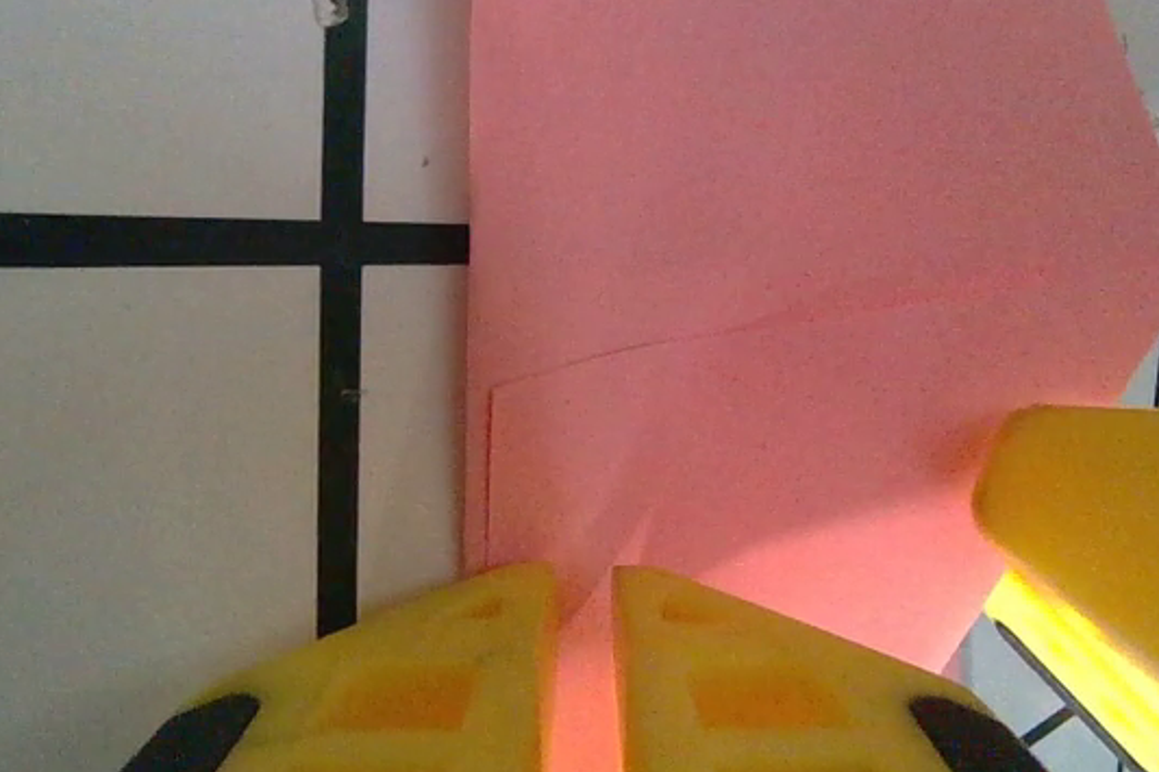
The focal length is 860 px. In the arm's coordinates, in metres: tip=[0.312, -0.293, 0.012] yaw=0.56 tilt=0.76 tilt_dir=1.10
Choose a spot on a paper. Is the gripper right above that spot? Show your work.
Paper: at (790, 133)
Spot straight below the gripper: (567, 598)
Gap right in the image ~ 0.037 m
Gap up in the image ~ 0.053 m
Image right, in the arm's axes = (cos(yaw), sin(yaw)) = (cos(0.56), sin(0.56)) = (0.847, 0.531)
Image up, in the arm's axes = (-sin(yaw), cos(yaw)) = (-0.531, 0.847)
Move = gap right * image right + gap up * image up = 0.037 * (0.847, 0.531) + 0.053 * (-0.531, 0.847) = (0.003, 0.065) m
New position = tip + move = (0.312, -0.293) + (0.003, 0.065) = (0.315, -0.228) m
Length of the move = sqrt(0.003**2 + 0.065**2) = 0.065 m
Lined up (within 0.02 m)? 0.065 >= 0.02, so no
